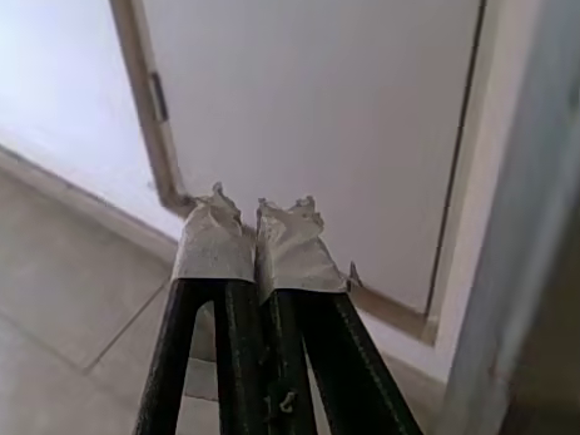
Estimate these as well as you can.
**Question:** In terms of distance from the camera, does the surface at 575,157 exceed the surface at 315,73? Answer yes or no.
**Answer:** No

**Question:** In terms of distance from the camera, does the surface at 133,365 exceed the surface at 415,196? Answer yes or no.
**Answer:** Yes

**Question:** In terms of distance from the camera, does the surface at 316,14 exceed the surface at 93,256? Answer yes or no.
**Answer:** No

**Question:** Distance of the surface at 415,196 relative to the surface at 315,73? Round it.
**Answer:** 9 inches

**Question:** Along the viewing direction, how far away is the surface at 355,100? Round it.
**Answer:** 43 inches

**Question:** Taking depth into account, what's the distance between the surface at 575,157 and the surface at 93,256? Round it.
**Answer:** 48 inches

